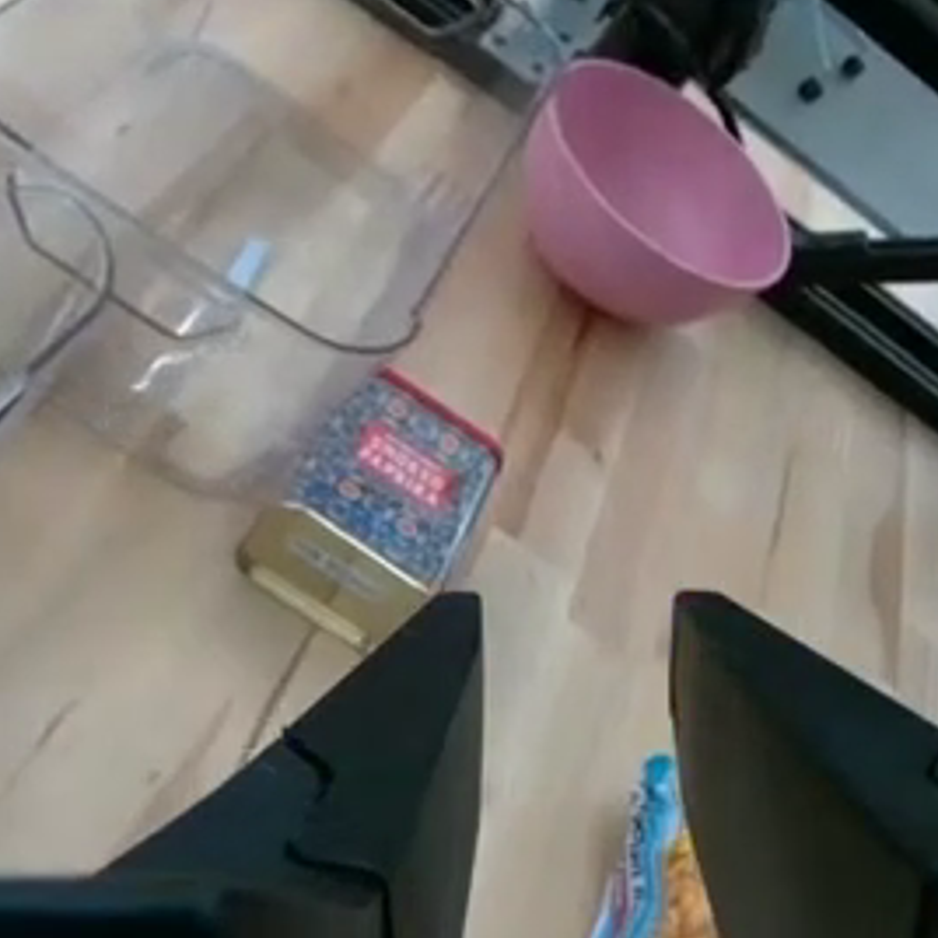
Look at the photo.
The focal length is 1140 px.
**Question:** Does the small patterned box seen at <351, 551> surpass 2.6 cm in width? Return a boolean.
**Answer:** true

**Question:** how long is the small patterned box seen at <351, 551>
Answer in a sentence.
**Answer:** The length of the small patterned box seen at <351, 551> is about 9.0 cm.

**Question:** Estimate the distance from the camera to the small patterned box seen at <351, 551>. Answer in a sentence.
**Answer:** The picture puts the small patterned box seen at <351, 551> at a depth of 36.9 cm.

